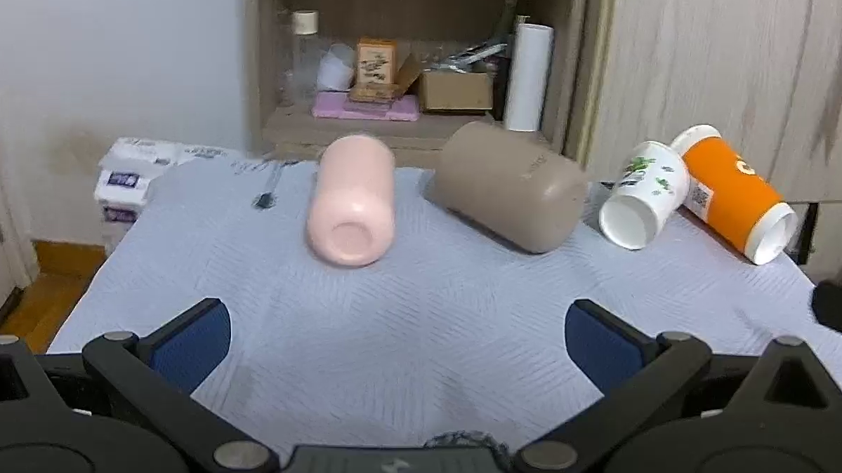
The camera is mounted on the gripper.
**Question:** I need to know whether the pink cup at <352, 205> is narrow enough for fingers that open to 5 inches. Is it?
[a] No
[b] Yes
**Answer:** b

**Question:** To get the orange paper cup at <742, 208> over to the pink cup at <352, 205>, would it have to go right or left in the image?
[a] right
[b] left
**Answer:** b

